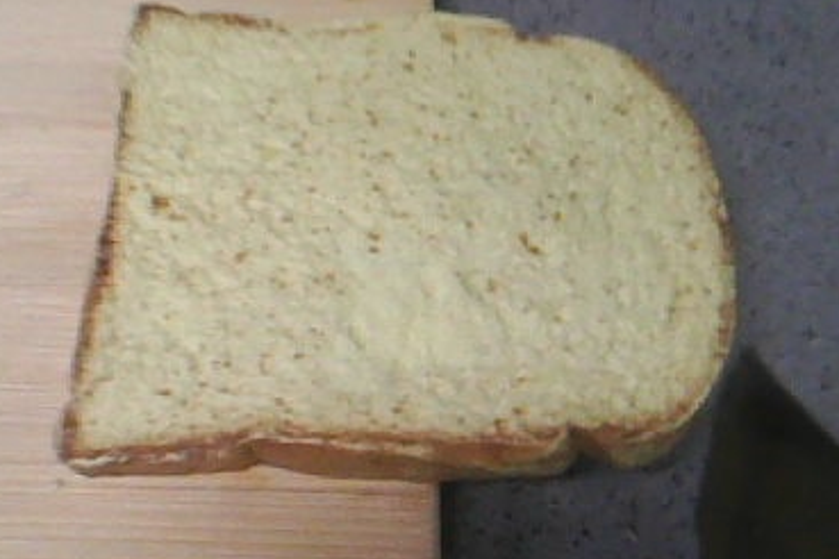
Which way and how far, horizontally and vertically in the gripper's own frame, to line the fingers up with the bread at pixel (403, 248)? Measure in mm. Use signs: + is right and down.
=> [18, 31]
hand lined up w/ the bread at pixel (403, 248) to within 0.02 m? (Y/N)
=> N
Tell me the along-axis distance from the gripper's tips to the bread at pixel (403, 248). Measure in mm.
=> 134
